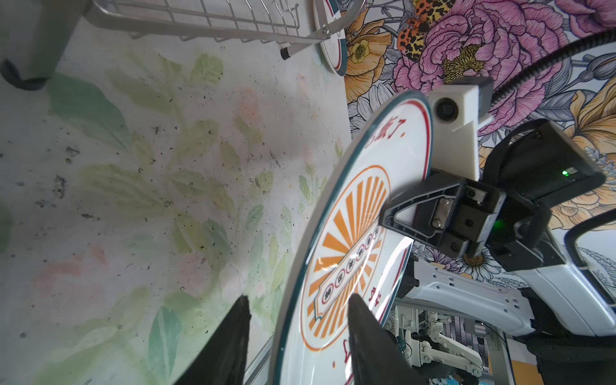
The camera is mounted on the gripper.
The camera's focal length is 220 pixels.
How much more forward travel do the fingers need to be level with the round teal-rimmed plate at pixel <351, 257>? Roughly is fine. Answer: 46 millimeters along the approach axis.
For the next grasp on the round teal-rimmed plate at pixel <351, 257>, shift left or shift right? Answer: Right, no doubt.
